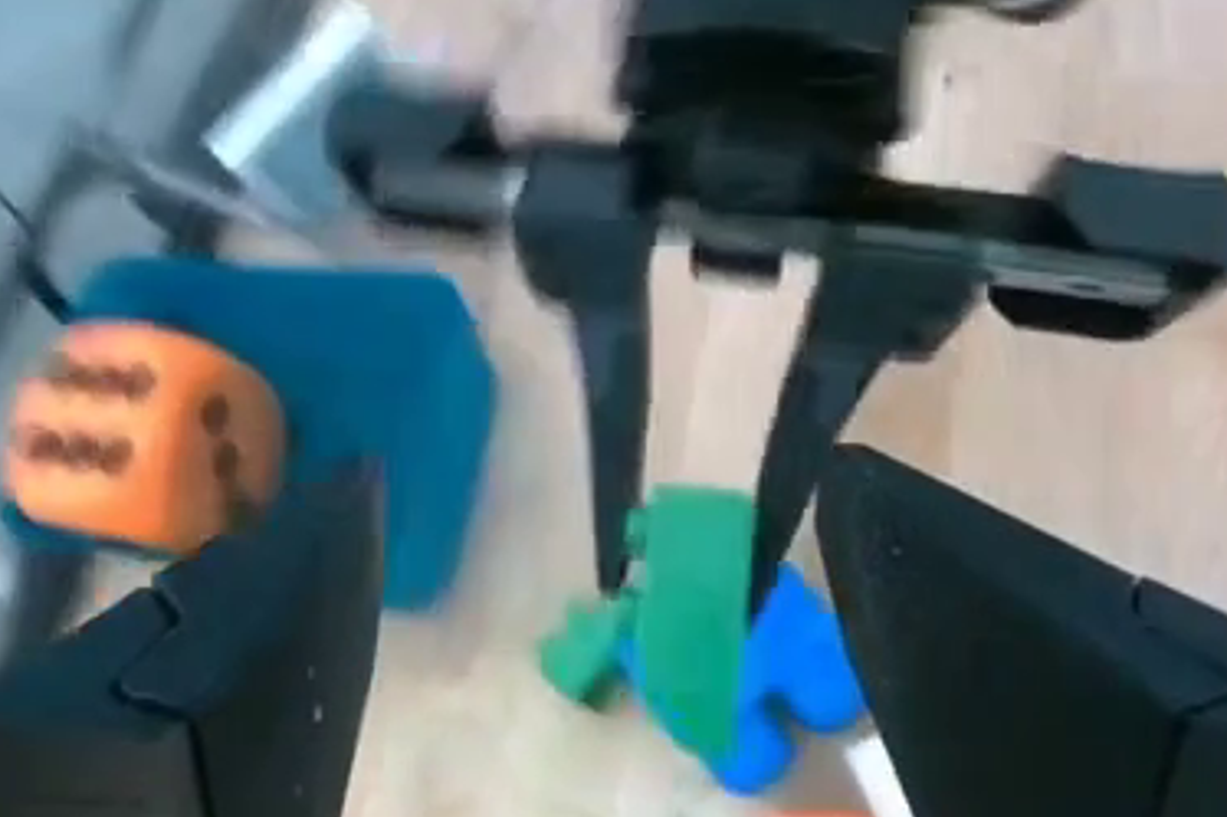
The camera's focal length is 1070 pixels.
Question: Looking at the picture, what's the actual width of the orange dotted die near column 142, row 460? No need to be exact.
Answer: The orange dotted die near column 142, row 460: about 11 centimetres.

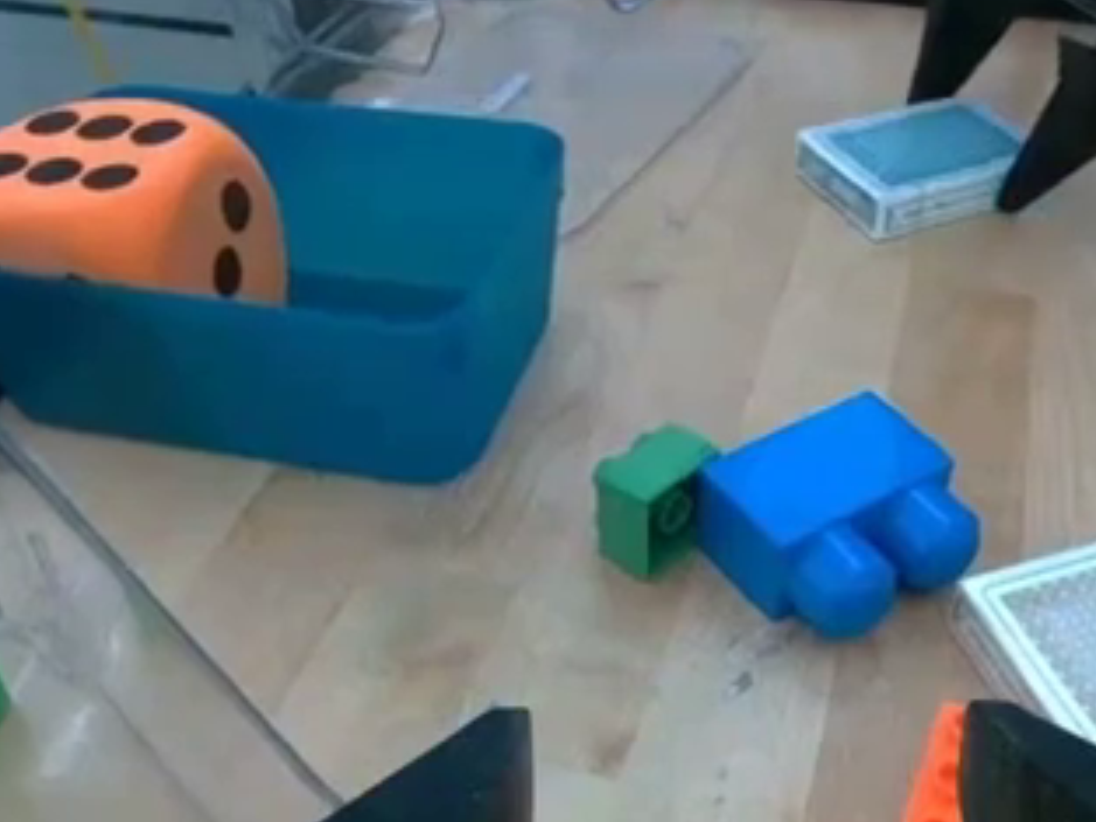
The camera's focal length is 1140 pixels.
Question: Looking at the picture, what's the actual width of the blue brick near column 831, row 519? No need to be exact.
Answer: The blue brick near column 831, row 519: about 7 centimetres.

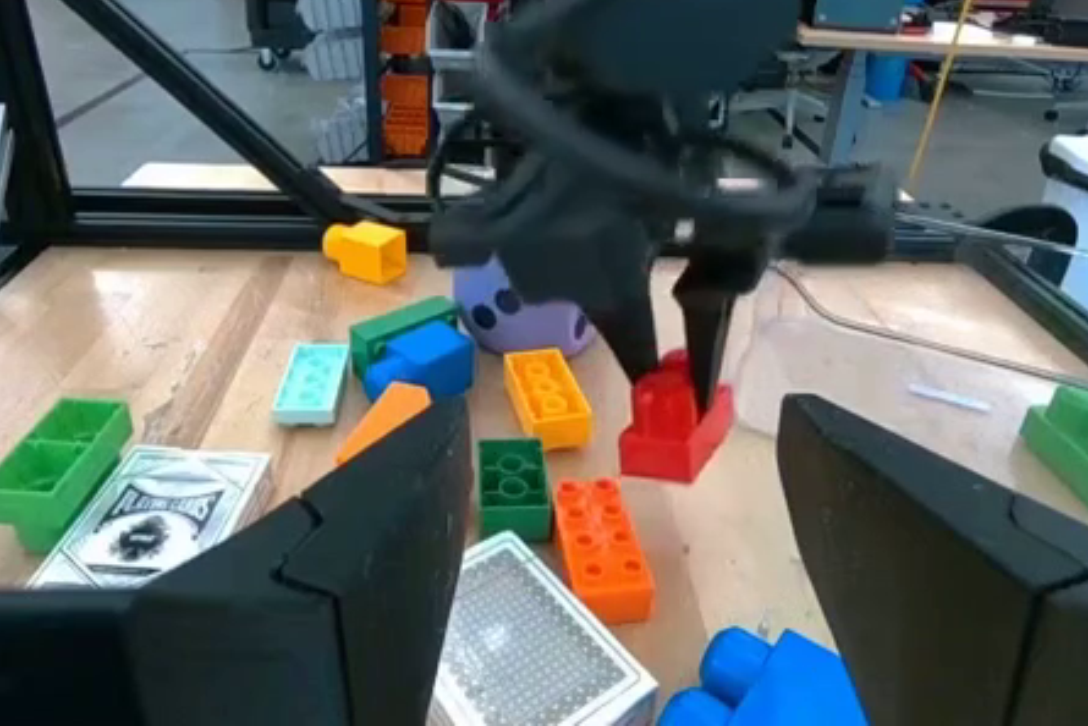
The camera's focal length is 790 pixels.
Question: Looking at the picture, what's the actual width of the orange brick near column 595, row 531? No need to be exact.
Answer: The orange brick near column 595, row 531: about 3 centimetres.

